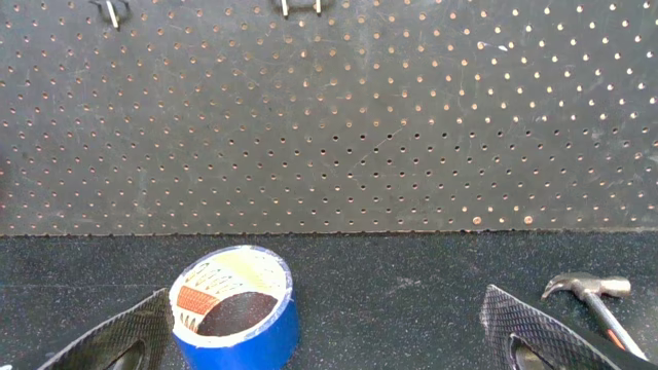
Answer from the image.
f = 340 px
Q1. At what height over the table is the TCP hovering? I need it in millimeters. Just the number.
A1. 154

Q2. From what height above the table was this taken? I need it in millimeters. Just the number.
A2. 231

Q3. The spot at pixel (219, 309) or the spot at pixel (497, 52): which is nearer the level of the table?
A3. spot at pixel (219, 309)

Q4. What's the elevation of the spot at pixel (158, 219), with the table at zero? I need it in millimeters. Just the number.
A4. 20

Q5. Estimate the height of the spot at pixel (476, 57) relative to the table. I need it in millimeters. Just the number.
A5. 170

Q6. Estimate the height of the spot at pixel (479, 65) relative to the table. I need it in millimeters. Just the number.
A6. 164

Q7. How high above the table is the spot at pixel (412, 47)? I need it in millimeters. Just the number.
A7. 181

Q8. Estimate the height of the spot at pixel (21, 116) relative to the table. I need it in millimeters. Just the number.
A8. 136

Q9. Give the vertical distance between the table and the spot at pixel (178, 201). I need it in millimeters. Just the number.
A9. 41

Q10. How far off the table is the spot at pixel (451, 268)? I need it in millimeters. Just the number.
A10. 0

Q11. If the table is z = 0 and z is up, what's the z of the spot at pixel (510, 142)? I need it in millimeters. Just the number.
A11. 95

